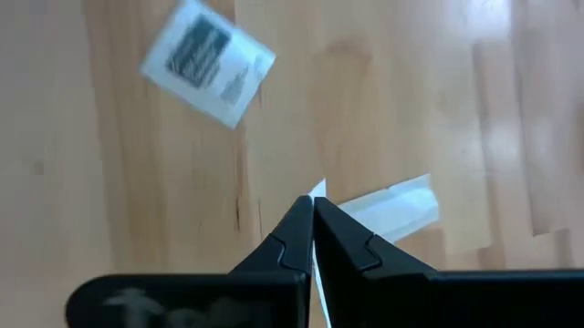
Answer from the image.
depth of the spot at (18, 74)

I'd say 14 cm.

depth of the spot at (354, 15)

I'd say 19 cm.

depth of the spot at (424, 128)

I'd say 21 cm.

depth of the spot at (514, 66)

I'd say 24 cm.

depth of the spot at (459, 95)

I'd say 22 cm.

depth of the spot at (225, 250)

I'd say 16 cm.

